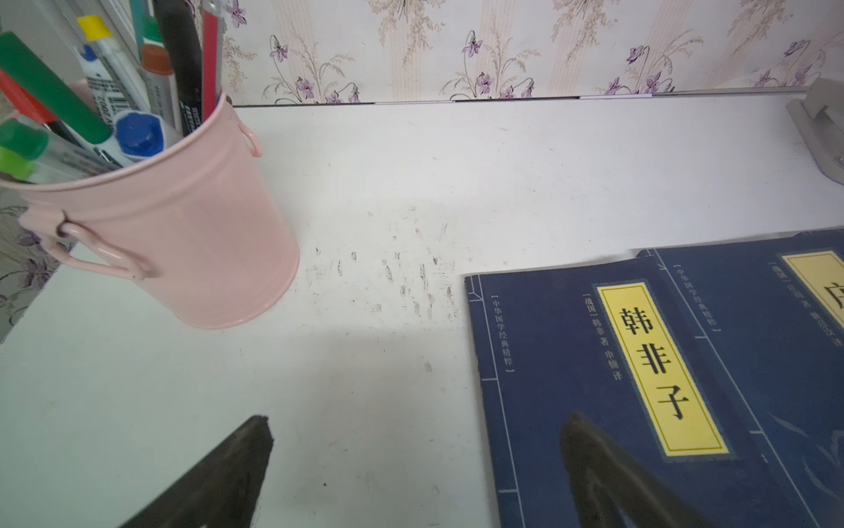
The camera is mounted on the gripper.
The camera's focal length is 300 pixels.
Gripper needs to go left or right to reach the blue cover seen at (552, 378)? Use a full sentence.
To line up with the blue cover seen at (552, 378), the gripper must shift right.
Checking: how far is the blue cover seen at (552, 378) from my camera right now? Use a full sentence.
The range from the camera to the blue cover seen at (552, 378) is 16.7cm.
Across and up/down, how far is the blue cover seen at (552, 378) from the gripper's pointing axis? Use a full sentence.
The alignment correction needed for the blue cover seen at (552, 378) in the gripper's frame is 7.6cm to the right and 4.3cm down.
